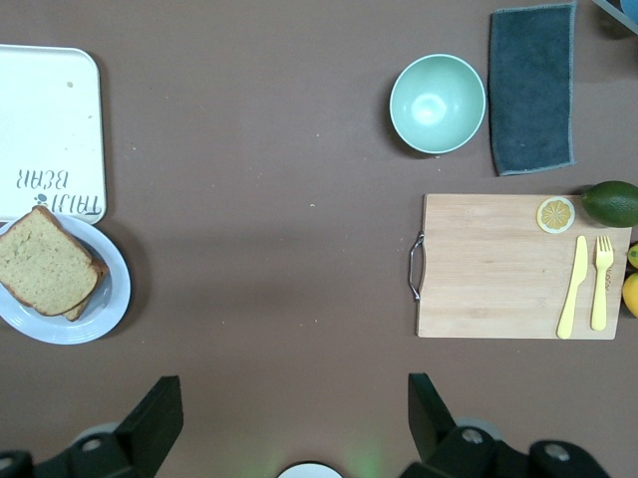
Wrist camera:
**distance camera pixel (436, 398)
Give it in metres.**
Around 0.127 m.

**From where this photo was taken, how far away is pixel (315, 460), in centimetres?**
Around 69.3 cm.

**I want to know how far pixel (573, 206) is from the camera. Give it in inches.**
Around 23.6 in.

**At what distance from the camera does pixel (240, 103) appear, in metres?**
Around 0.583 m.

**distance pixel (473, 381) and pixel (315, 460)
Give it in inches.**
Around 12.4 in.

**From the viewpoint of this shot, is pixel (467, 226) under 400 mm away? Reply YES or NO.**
NO.

